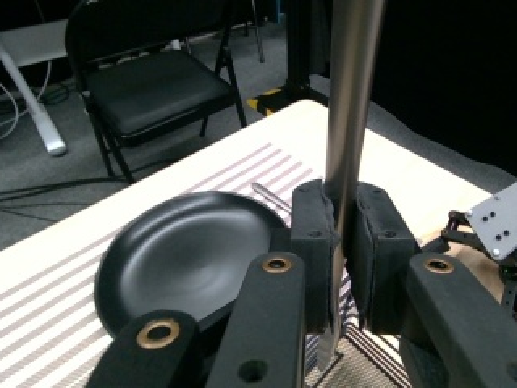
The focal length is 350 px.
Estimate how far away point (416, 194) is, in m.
0.491
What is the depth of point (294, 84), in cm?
166.5
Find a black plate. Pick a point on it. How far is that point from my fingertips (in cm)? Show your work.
Where the fingertips would meet: pixel (338, 217), depth ≈ 11.4 cm
Black plate: pixel (181, 254), depth ≈ 40.4 cm
Forward = object depth - fingertip depth = 40.4 - 11.4 = 29.0 cm
Right of the fingertips ≈ -15.6 cm
Down from the fingertips ≈ 6.2 cm
Distance = √(forward² + right² + down²) = √(29.0² + (-15.6)² + 6.2²) = 33.5 cm
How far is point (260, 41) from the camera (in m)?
2.102
